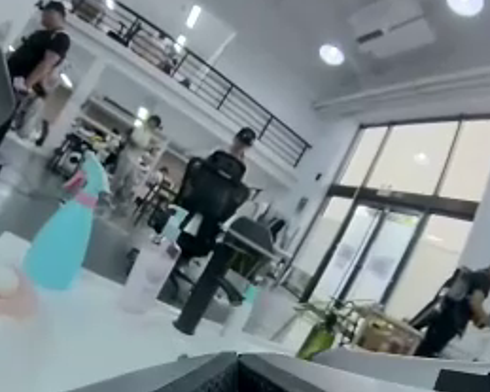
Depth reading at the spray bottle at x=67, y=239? 0.37 m
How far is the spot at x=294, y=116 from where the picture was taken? 7.04 m
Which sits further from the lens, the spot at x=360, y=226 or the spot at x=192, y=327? The spot at x=360, y=226
